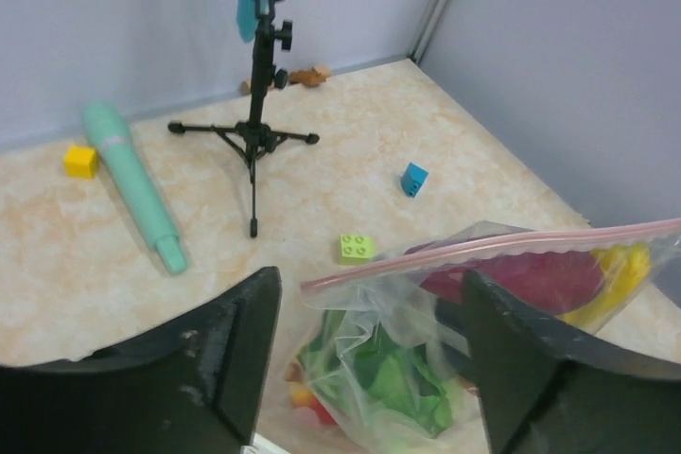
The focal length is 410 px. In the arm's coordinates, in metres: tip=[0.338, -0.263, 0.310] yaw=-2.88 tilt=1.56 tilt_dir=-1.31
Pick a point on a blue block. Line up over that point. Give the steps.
Blue block: at (414, 177)
Spot straight below the gripper: (277, 448)
Gap right in the picture ≈ 0.138 m
Gap up in the picture ≈ 0.347 m
Picture right, in the arm's axes = (cos(yaw), sin(yaw)) = (cos(-2.88), sin(-2.88)) = (-0.966, -0.259)
Picture up, in the arm's axes = (-sin(yaw), cos(yaw)) = (0.259, -0.966)
Move = gap right × picture right + gap up × picture up = 0.138 × (-0.966, -0.259) + 0.347 × (0.259, -0.966) = (-0.043, -0.371) m
New position = tip + move = (0.338, -0.263) + (-0.043, -0.371) = (0.295, -0.634) m
Distance to move = √((-0.043)² + (-0.371)²) = 0.373 m
Already lined up (within 0.02 m)? 0.373 ≥ 0.02, so no
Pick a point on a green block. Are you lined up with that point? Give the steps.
Green block: at (356, 246)
Spot straight below the gripper: (277, 448)
Gap right in the picture ≈ 0.059 m
Gap up in the picture ≈ 0.218 m
Picture right, in the arm's axes = (cos(yaw), sin(yaw)) = (cos(-2.88), sin(-2.88)) = (-0.966, -0.259)
Picture up, in the arm's axes = (-sin(yaw), cos(yaw)) = (0.259, -0.966)
Move = gap right × picture right + gap up × picture up = 0.059 × (-0.966, -0.259) + 0.218 × (0.259, -0.966) = (-0.001, -0.226) m
New position = tip + move = (0.338, -0.263) + (-0.001, -0.226) = (0.337, -0.489) m
Distance to move = √((-0.001)² + (-0.226)²) = 0.226 m
Lined up (within 0.02 m)? 0.226 ≥ 0.02, so no
